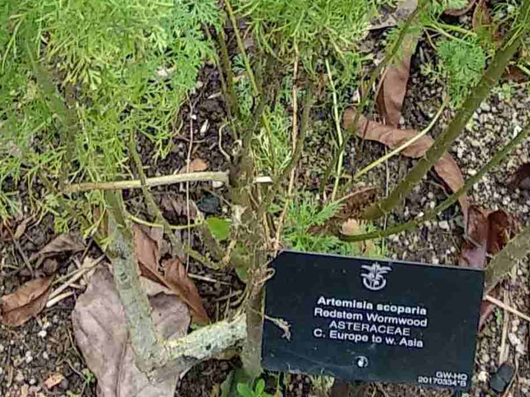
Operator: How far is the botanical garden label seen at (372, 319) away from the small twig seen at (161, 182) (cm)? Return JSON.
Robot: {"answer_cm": 13.0}
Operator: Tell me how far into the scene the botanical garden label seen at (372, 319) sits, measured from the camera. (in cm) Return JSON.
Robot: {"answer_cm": 72.3}
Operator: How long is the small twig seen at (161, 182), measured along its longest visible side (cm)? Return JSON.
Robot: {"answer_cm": 9.3}
